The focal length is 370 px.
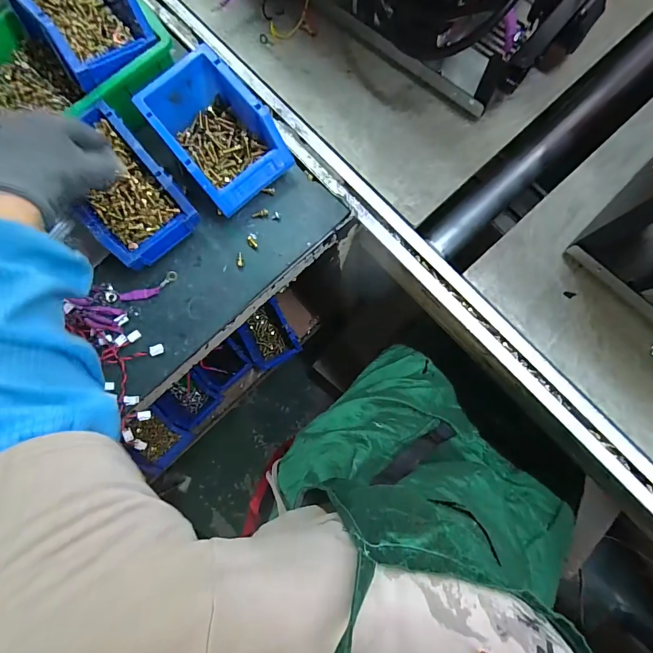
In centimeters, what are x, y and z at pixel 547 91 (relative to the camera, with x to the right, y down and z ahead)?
(28.3, -30.0, 47.3)

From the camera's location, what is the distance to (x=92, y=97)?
1.378ft

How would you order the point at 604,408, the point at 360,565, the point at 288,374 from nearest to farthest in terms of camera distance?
1. the point at 360,565
2. the point at 604,408
3. the point at 288,374

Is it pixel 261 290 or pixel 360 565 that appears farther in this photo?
pixel 261 290

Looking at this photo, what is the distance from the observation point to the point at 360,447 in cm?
46.1

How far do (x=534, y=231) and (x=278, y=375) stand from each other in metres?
0.85

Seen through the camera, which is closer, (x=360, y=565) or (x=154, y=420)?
(x=360, y=565)

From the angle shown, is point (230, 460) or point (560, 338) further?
point (230, 460)

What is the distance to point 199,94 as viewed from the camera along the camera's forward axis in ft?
1.50

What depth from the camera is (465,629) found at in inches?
8.34

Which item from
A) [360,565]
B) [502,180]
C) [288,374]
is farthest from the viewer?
[288,374]

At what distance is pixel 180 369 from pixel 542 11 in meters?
0.58

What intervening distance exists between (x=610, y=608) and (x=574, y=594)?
0.322ft

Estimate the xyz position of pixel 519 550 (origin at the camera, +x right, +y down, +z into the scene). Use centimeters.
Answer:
(23.0, 26.7, 44.0)

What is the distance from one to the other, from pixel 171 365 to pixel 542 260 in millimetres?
465

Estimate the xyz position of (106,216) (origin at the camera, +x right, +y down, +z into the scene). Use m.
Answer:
(-0.249, -0.124, 0.418)

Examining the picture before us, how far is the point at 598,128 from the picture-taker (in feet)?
1.56

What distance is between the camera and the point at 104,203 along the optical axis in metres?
0.42

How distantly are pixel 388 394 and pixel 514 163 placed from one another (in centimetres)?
34.9

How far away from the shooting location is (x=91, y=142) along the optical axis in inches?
14.76

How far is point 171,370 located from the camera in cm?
44.4

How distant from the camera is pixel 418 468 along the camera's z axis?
1.547 feet

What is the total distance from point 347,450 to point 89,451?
304 mm
